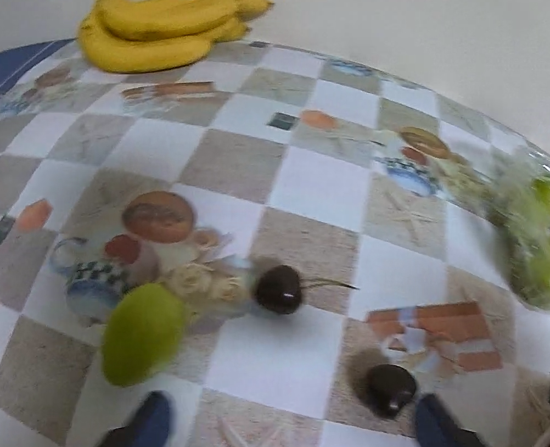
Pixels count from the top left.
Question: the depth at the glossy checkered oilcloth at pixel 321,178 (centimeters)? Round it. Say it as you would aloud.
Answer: Twenty-five centimetres.

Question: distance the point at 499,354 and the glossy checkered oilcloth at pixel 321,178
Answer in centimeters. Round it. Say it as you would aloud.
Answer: Eighteen centimetres.

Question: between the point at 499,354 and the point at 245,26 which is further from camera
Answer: The point at 245,26.

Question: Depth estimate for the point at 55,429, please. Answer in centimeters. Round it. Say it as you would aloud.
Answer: Thirteen centimetres.

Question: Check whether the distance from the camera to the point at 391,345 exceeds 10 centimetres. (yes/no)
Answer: Yes.

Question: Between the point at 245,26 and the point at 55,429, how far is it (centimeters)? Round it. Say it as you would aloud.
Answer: Forty-three centimetres.

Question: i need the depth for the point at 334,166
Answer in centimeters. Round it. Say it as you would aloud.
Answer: Twenty-six centimetres.

